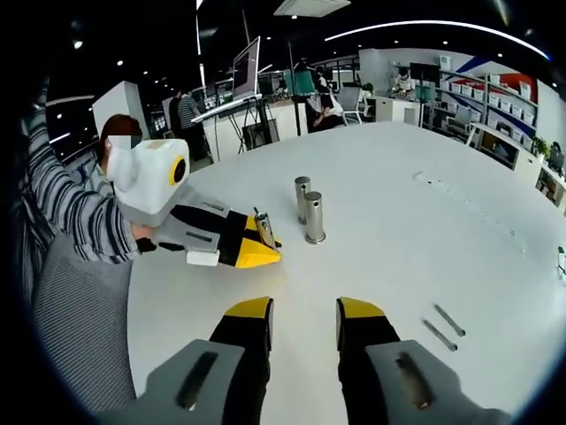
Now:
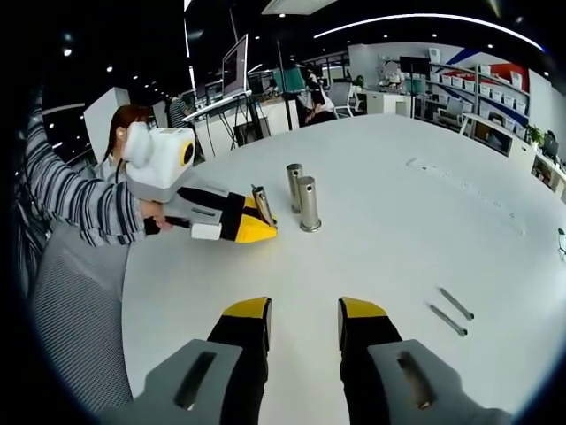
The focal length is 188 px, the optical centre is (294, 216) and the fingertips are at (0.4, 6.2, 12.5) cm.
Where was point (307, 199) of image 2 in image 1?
[314, 214]
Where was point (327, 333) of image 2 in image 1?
[326, 337]
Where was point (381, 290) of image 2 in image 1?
[379, 303]
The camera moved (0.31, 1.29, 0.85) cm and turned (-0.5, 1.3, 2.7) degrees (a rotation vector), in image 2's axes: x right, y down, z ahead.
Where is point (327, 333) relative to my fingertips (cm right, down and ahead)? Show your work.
Match in image 1: (326, 337)
Lens distortion: too large to triangulate
Depth by eye ≈ 13.3 cm
Right of the camera ≈ 2.8 cm
Down from the camera ≈ 9.7 cm
From the fingertips = (right, down, depth) − fingertips = (2.8, 9.7, 13.3) − (0.4, 6.2, 12.5) = (2.4, 3.5, 0.8) cm
If I closed now, would that point be between the fingertips? no
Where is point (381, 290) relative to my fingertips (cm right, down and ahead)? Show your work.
Match in image 1: (379, 303)
Lens distortion: too large to triangulate
Depth by eye ≈ 15.3 cm
Right of the camera ≈ 8.2 cm
Down from the camera ≈ 7.0 cm
From the fingertips = (right, down, depth) − fingertips = (8.2, 7.0, 15.3) − (0.4, 6.2, 12.5) = (7.8, 0.8, 2.8) cm
If I closed now, would that point be between the fingertips? no
